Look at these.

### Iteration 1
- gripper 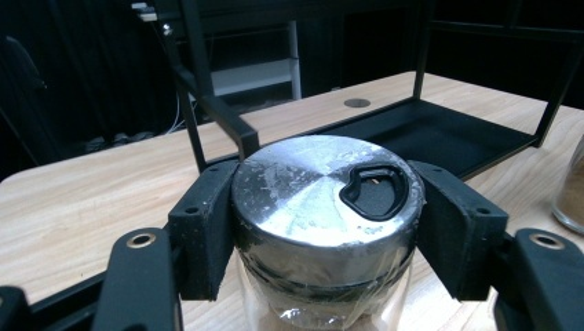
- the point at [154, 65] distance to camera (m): 1.82
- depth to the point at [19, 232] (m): 0.28

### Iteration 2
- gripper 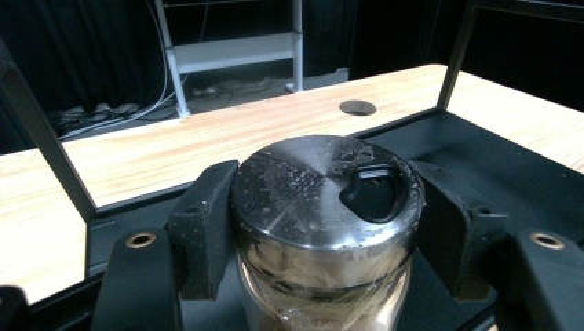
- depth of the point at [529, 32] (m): 0.68
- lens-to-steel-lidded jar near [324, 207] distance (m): 0.06
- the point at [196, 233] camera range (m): 0.07
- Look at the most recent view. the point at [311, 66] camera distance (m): 2.12
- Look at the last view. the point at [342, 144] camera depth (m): 0.08

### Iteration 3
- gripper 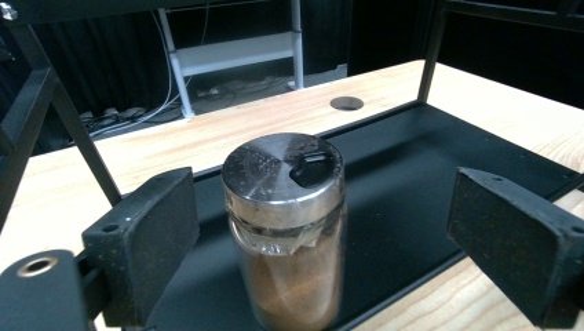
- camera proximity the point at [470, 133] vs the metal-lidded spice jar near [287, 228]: metal-lidded spice jar near [287, 228]
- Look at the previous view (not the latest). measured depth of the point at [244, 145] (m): 0.30
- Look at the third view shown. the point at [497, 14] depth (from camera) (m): 0.27
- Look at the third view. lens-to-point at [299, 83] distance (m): 1.93
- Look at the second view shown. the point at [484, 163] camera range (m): 0.26
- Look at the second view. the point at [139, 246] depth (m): 0.06
